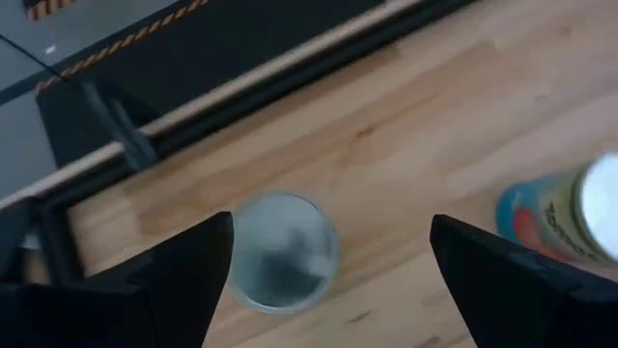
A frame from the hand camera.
[request] How deep is the tomato-labelled can relative to the fingertips, in the gripper's pointing direction?
[reply] approx. 68 mm
[request] Does the tomato-labelled can lie left or right of the jaws?
[reply] right
